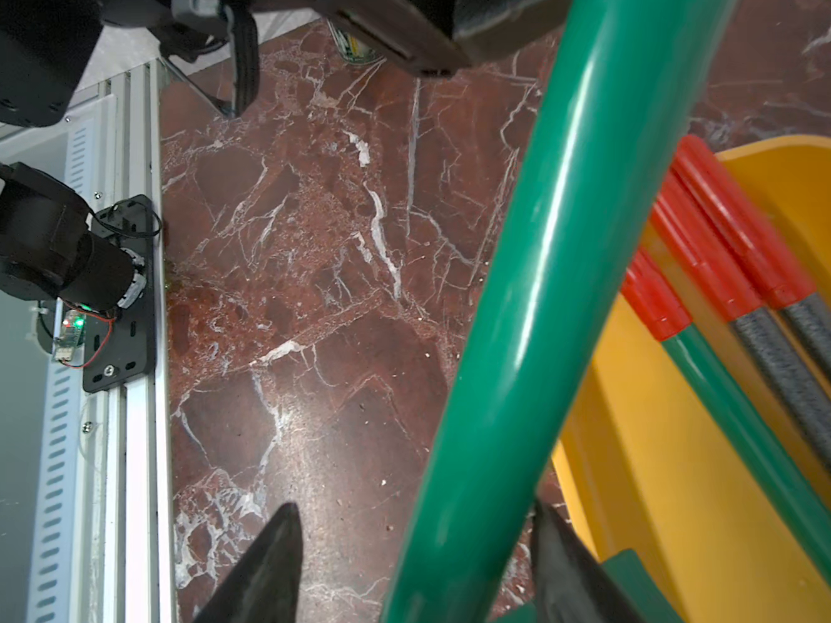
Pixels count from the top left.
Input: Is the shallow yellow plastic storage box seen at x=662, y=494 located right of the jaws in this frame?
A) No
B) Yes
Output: B
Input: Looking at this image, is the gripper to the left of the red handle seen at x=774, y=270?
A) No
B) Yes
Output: B
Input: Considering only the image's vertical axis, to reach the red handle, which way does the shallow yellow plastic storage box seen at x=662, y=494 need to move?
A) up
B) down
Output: A
